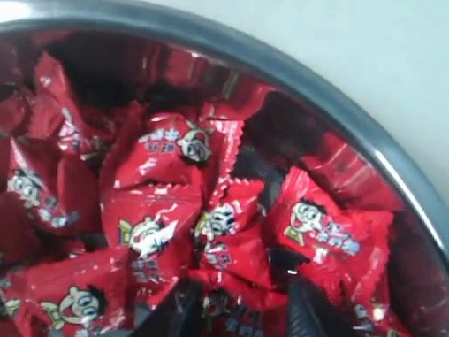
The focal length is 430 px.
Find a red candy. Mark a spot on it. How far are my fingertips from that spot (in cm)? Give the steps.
Where the fingertips would meet: at (246, 310), depth ≈ 12.0 cm
Red candy: at (54, 185), depth ≈ 12.7 cm
Forward = object depth − fingertip depth = 12.7 − 12.0 = 0.7 cm
Right of the fingertips ≈ -5.6 cm
Down from the fingertips ≈ -3.5 cm
Total distance = √(forward² + right² + down²) = √(0.7² + (-5.6)² + (-3.5)²) = 6.6 cm
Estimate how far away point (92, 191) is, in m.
0.133
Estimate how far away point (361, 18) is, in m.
0.151
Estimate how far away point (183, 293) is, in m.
0.104
